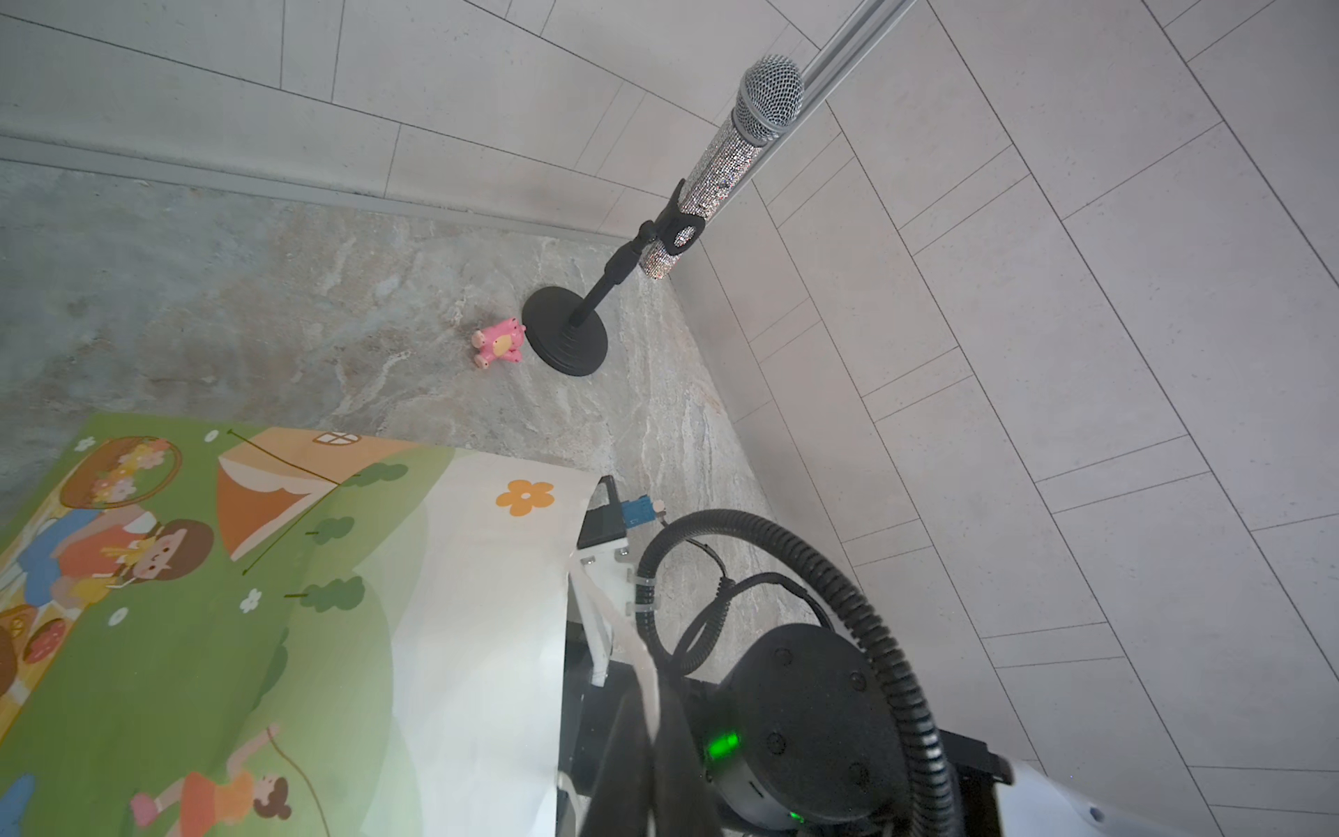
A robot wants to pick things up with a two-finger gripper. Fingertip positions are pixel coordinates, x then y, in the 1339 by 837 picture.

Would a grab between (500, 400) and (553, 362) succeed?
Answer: No

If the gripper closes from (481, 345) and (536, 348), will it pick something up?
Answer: No

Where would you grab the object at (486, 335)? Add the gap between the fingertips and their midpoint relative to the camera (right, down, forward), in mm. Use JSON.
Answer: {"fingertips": [[462, 347], [529, 340]], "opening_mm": 82, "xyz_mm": [-162, -102, 502]}

